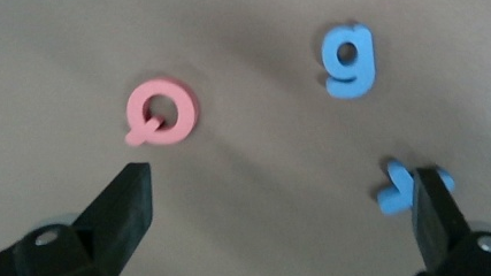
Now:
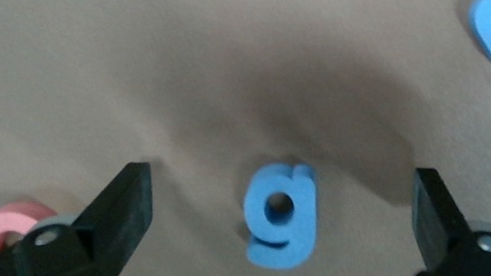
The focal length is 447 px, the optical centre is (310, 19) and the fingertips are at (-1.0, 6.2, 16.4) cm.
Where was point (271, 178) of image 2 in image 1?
[340, 32]
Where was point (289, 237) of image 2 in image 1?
[356, 74]
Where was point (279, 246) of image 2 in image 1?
[350, 81]
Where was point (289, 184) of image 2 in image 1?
[352, 35]
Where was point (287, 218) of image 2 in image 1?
[353, 60]
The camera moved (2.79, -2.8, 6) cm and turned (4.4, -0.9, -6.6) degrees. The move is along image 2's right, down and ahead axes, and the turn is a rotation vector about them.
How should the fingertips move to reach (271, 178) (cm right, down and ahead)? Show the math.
Same point in image 1: (340, 32)
Lens distortion: small
With the camera's turn undone = (340, 32) rotated by (-4.4, 0.9, 6.6) degrees = (344, 70)
Disparity in y = 70 - 178 = -108 px
Pixels from centre = 70 - 19 = 51 px
Depth = (focal length * move down - pixels from centre * move ahead) / disparity = (447 * (-2.8) - 51 * 6) / (-108) = (-1251.6 - 306) / (-108) = -1557.6 / (-108) = 14.4 cm
Right of the camera = (x - centre x) * depth / focal length = (271 - 310) * 14.4 / 447 = -1.3 cm
Down from the camera = (y - centre y) * depth / focal length = (178 - 19) * 14.4 / 447 = 5.1 cm
From the fingertips = (right, down, depth) - fingertips = (-1.3, 5.1, 14.4) - (-1.0, 6.2, 16.4) = (-0.3, -1.1, -2.0) cm
Between the fingers? maybe
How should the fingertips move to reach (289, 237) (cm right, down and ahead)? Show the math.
Same point in image 1: (356, 74)
Lens distortion: small
With the camera's turn undone = (356, 74) rotated by (-4.4, 0.9, 6.6) degrees = (355, 115)
Disparity in y = 115 - 237 = -122 px
Pixels from centre = 115 - 19 = 96 px
Depth = (focal length * move down - pixels from centre * move ahead) / disparity = (447 * (-2.8) - 96 * 6) / (-122) = (-1251.6 - 576) / (-122) = -1827.6 / (-122) = 15.0 cm
Right of the camera = (x - centre x) * depth / focal length = (289 - 310) * 15.0 / 447 = -0.7 cm
Down from the camera = (y - centre y) * depth / focal length = (237 - 19) * 15.0 / 447 = 7.3 cm
From the fingertips = (right, down, depth) - fingertips = (-0.7, 7.3, 15.0) - (-1.0, 6.2, 16.4) = (0.3, 1.1, -1.4) cm
Between the fingers? maybe
